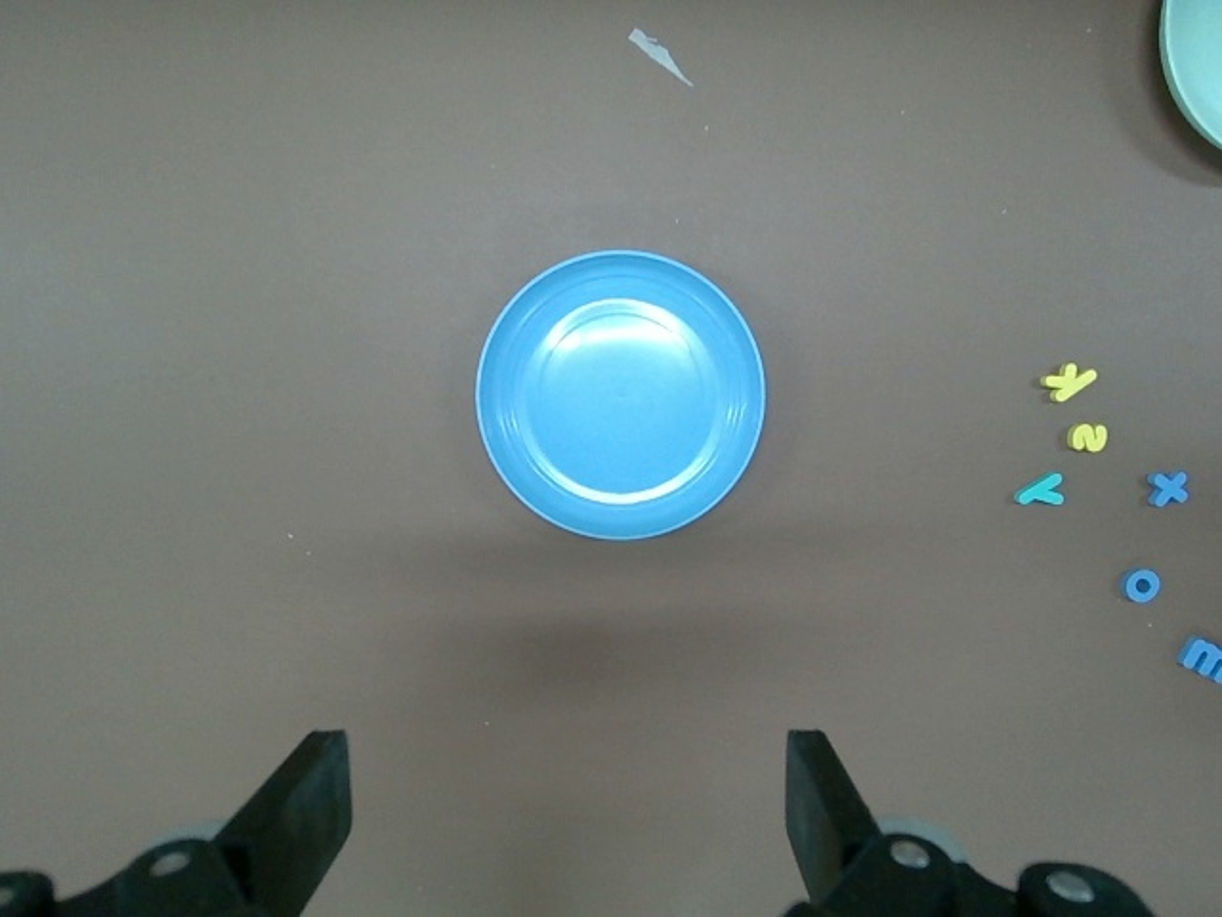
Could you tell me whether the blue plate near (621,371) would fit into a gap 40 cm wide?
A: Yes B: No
A
